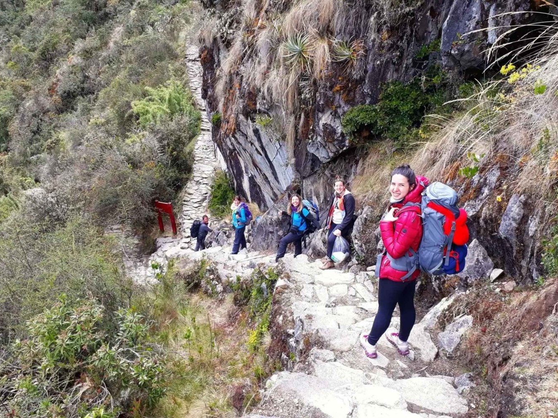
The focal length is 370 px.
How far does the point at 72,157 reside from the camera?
1562 cm

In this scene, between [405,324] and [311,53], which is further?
[311,53]

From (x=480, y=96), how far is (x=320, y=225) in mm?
3437

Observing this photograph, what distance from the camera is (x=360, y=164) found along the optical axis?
21.9ft

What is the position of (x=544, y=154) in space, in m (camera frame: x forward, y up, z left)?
(3.33, 0.50, -2.47)

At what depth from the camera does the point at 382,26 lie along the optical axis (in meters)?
5.93

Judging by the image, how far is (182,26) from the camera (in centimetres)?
2223

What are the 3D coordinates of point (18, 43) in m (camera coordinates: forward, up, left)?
(32.36, 14.31, 22.49)

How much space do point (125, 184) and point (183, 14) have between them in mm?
14621

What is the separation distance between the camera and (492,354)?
9.52ft

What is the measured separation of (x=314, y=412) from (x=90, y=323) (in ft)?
7.99

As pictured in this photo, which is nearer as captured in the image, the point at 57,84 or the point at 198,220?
the point at 198,220

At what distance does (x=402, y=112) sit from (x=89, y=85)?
80.5 feet

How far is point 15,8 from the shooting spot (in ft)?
128

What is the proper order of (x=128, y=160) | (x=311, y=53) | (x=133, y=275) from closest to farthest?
(x=311, y=53)
(x=133, y=275)
(x=128, y=160)

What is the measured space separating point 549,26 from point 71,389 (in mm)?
6140

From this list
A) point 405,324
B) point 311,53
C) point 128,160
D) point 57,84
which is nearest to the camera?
point 405,324

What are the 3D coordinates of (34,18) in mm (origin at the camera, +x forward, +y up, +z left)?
(34723, 17706, 22687)

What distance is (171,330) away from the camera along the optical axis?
564 cm

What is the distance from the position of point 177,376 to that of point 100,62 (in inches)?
1013

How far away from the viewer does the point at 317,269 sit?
19.5 ft

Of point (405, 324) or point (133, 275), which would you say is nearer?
point (405, 324)

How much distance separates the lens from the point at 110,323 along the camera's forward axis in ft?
15.2
